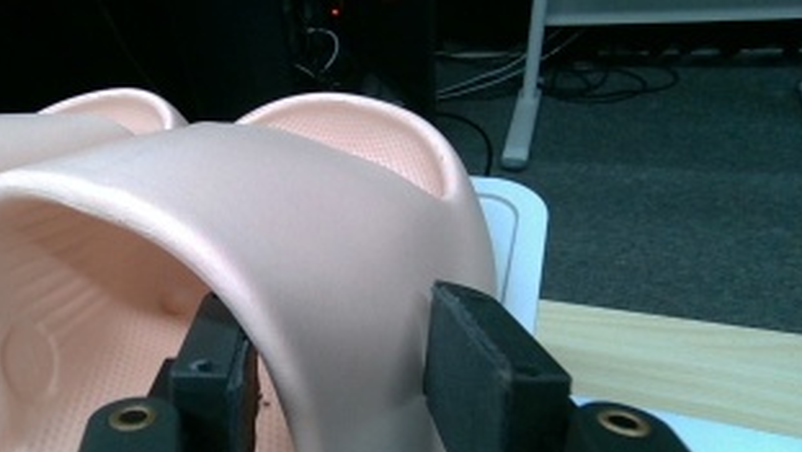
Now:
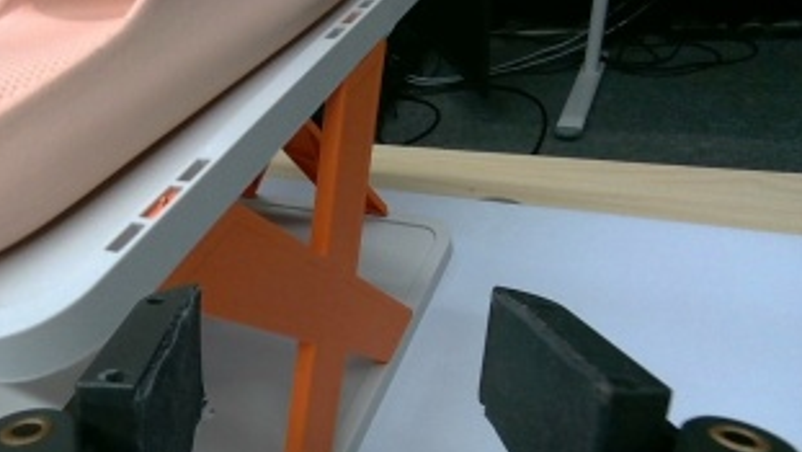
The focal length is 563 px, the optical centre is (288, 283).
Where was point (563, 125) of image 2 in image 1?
[508, 156]
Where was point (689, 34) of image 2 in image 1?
[615, 60]
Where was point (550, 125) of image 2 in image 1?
[495, 155]
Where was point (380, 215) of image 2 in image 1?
hidden
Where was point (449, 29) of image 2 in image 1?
[392, 59]
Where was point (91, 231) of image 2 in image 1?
out of view
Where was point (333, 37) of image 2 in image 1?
out of view
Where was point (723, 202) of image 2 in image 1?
[777, 380]
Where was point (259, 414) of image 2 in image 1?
out of view
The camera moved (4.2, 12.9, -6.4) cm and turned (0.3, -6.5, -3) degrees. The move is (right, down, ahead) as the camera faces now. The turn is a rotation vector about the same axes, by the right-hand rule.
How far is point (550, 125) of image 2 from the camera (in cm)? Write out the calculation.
Match in image 1: (495, 155)
Lens distortion: small
Without the rotation = (495, 155) rotated by (-0.3, 6.5, 3) degrees = (578, 165)
Disparity in y = 165 - 125 = 40 px
Pixels from centre = 165 - 283 = -118 px
Depth = (focal length * move down - pixels from centre * move ahead) / disparity = (563 * 12.9 - (-118) * (-6.4)) / 40 = (7262.7 - 755.2) / 40 = 6507.5 / 40 = 162.7 cm
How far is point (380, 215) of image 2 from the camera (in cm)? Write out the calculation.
Match in image 1: hidden, so can't triangulate
Depth by eye ~ 37.6 cm
